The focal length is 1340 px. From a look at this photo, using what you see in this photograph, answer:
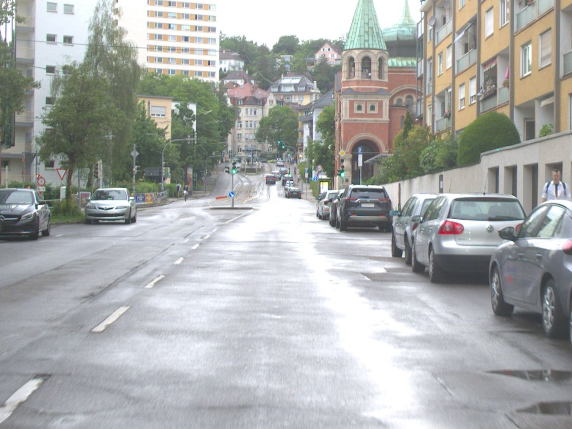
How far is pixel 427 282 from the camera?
20125 millimetres

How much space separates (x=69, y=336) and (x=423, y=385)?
386 cm

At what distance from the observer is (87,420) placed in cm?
856

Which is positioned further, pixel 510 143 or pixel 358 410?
pixel 510 143

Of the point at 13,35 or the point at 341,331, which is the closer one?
the point at 341,331

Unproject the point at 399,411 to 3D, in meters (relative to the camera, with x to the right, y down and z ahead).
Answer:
(0.77, 1.33, 9.08)

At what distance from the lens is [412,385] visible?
10.1m

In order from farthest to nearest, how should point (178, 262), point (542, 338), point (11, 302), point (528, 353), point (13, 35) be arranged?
point (13, 35)
point (178, 262)
point (11, 302)
point (542, 338)
point (528, 353)

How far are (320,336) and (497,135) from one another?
132 ft

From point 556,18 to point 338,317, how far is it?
38.8 meters

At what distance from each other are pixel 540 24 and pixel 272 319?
42.6 meters

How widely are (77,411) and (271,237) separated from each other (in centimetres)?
2455

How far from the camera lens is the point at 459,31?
79.7 metres

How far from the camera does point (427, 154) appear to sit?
211ft

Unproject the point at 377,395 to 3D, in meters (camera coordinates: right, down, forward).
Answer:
(0.65, 1.29, 9.57)

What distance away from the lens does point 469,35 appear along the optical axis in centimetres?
7614

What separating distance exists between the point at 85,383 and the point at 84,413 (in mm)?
1155

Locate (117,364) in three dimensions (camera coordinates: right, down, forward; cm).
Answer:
(-136, 120, 1078)

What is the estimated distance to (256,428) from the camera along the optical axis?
27.1 feet

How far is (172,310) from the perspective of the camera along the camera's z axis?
49.8ft

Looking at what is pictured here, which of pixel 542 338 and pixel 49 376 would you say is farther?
pixel 542 338

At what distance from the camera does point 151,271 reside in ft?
69.7

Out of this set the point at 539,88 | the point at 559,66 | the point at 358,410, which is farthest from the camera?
the point at 539,88
